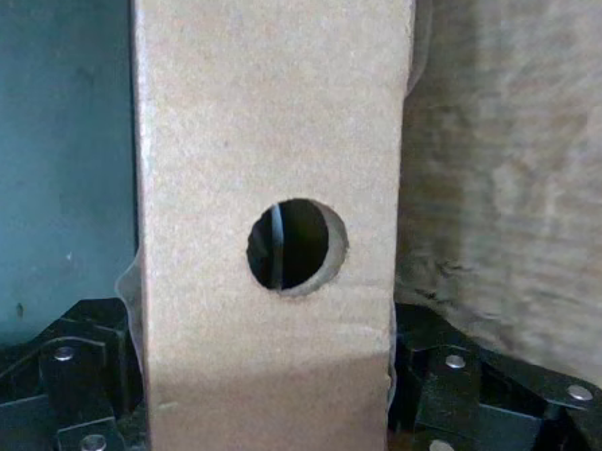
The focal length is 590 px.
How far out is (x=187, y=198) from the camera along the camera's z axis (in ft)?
0.36

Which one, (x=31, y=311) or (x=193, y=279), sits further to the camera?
(x=31, y=311)

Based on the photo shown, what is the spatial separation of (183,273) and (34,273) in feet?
0.60

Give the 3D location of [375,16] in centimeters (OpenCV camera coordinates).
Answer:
(1.3, -3.9, 11.7)

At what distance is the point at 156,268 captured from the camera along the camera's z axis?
0.11 m

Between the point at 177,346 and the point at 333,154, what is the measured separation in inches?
1.92

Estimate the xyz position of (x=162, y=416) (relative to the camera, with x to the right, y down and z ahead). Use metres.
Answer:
(-0.028, 0.039, 0.114)

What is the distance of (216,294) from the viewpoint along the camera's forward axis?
0.375ft

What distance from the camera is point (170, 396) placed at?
114mm

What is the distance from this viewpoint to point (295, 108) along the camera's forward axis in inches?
4.52

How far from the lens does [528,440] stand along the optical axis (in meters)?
0.11

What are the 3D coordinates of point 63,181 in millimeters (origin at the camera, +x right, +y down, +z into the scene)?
(-110, -21, 260)

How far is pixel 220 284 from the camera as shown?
114mm

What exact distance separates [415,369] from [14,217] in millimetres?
207

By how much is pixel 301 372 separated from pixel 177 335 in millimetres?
27

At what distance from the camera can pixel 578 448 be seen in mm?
101

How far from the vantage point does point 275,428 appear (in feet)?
0.39

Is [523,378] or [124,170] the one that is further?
[124,170]

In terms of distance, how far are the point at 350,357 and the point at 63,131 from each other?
19.1 centimetres

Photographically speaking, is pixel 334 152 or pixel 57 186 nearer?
pixel 334 152

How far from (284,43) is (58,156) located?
0.18m
